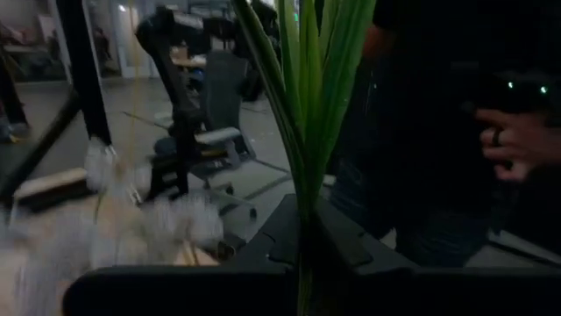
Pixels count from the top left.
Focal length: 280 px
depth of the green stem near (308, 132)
about 9.2 cm
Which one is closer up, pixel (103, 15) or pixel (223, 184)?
pixel (223, 184)
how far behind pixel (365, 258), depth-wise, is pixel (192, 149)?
about 84.7 cm
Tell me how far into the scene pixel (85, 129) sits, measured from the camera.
about 68.6 cm
